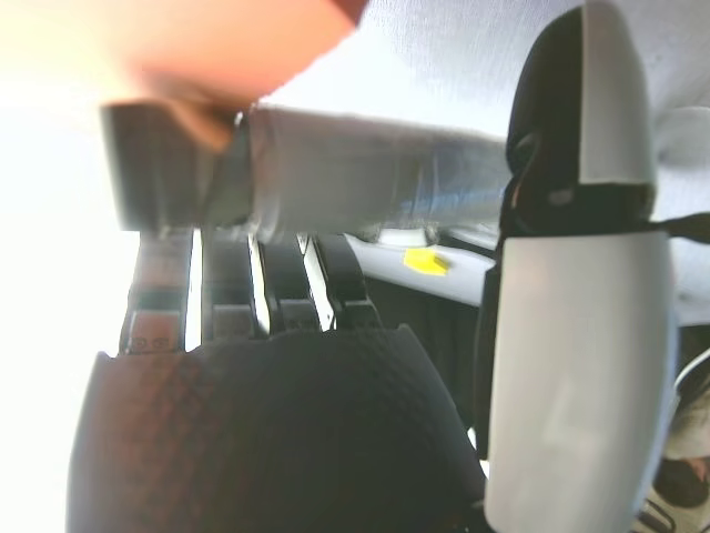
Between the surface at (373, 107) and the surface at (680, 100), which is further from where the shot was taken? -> the surface at (373, 107)
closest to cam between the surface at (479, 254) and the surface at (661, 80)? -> the surface at (661, 80)
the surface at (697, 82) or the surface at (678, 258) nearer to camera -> the surface at (697, 82)
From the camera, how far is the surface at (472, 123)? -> about 19 centimeters
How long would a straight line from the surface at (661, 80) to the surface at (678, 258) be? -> about 20 centimeters
